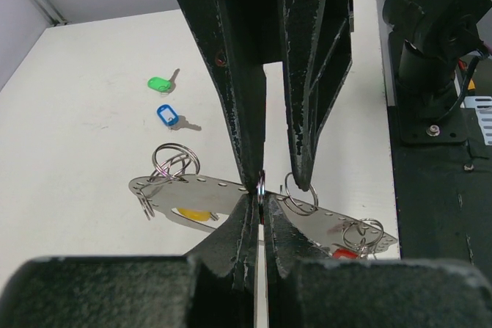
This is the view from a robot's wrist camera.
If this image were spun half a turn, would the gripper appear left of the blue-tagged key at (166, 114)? yes
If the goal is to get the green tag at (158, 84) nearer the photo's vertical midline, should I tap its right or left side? left
